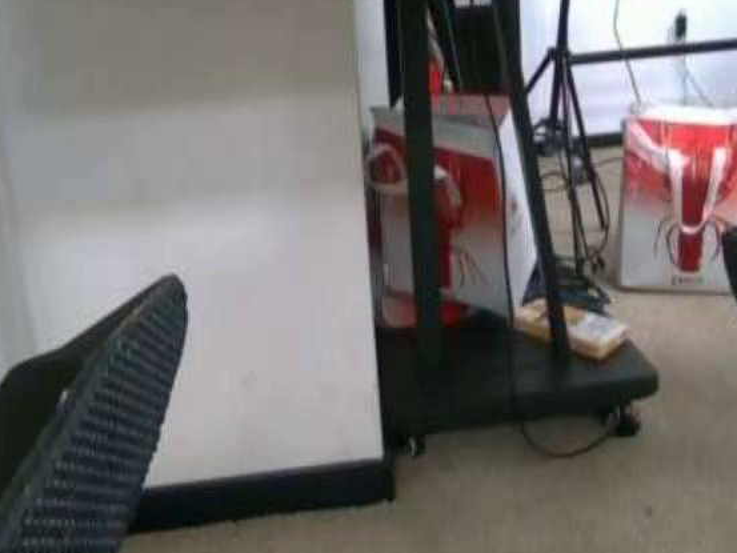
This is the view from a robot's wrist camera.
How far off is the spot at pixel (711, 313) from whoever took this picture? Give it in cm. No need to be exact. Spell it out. One hundred thirty-three centimetres.
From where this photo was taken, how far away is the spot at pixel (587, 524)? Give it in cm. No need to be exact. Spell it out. Eighty-six centimetres.
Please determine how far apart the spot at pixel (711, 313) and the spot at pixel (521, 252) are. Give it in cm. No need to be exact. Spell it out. Fifty-six centimetres.
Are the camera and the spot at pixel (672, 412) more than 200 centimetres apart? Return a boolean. False
